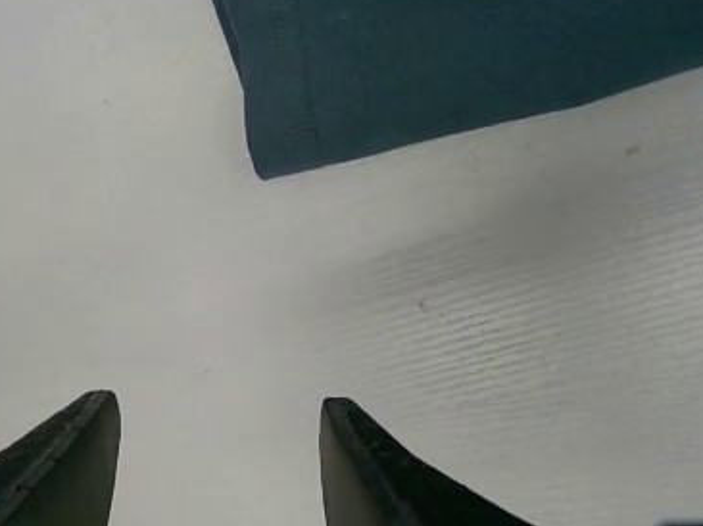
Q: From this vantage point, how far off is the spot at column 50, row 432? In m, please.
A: The camera is 0.112 m from the spot at column 50, row 432.
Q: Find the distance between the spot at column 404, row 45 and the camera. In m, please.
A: About 0.219 m.
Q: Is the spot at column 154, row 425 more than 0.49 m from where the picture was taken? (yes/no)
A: No
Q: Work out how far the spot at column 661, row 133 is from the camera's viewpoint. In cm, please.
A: The camera is 21.7 cm from the spot at column 661, row 133.
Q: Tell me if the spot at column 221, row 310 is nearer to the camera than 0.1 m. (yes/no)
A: No
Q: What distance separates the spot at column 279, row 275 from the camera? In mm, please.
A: 256 mm or so.
